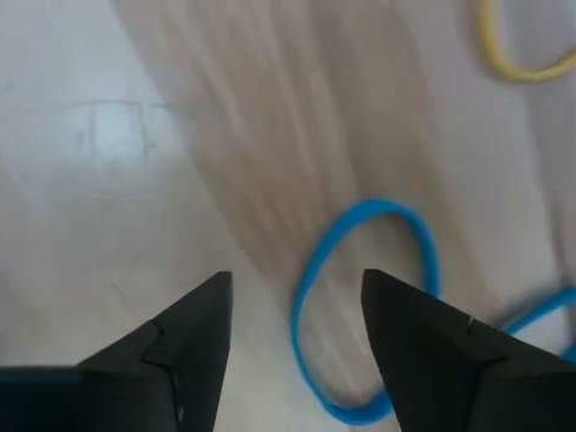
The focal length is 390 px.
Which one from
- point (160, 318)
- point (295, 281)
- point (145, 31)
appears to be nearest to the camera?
point (160, 318)

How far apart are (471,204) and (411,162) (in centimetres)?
2.3

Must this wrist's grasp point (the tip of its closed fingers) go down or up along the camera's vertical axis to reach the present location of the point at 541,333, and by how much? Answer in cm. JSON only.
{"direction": "down", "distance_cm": 1.8}

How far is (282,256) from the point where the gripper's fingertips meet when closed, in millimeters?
11

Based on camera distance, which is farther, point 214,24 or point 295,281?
point 295,281

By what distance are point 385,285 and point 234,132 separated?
0.180ft

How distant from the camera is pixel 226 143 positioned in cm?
10.4

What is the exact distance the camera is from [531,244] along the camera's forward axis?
120 mm

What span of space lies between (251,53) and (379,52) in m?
0.03

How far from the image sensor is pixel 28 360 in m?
0.12

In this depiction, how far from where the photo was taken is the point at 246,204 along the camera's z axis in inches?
4.28

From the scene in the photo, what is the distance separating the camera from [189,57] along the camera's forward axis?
0.10 meters

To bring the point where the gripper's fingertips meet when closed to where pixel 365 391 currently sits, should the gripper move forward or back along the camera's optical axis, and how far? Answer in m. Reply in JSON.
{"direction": "forward", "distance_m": 0.020}

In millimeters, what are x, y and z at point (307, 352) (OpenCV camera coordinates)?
(6, 43, 124)

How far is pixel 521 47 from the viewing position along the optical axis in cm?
10.4

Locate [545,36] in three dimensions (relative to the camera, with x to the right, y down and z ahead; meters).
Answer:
(0.067, -0.047, 0.104)

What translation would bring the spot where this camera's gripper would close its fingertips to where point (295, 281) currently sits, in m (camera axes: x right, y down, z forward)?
(-0.002, -0.001, 0.007)

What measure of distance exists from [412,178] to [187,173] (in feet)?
0.20

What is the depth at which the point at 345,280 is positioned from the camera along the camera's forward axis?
0.387ft

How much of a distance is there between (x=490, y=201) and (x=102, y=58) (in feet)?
0.37

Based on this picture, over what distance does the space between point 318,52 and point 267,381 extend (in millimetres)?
100

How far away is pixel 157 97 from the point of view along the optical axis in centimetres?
9.9

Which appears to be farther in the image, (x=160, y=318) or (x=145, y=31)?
(x=145, y=31)

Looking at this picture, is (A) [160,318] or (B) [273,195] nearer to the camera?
(A) [160,318]

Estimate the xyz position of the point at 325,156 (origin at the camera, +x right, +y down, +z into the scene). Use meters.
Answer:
(0.010, -0.016, 0.107)

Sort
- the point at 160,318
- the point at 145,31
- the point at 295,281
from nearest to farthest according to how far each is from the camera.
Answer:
the point at 160,318 → the point at 145,31 → the point at 295,281

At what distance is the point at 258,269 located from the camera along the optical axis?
0.11 m
